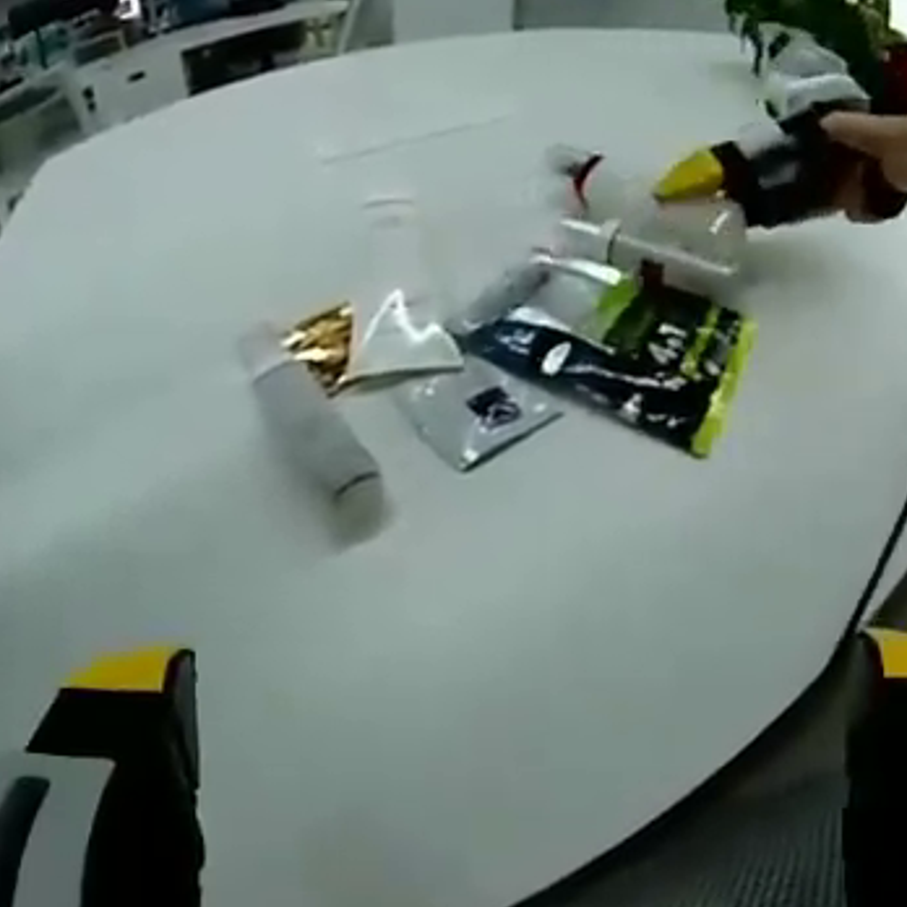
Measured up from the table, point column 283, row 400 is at 1.0 inches.
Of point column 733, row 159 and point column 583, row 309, point column 583, row 309 is lower.
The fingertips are 3.2 inches off the table.
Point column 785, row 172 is 3.3 inches above the table.
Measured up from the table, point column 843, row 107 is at 5.1 inches.
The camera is 8.1 inches above the table.
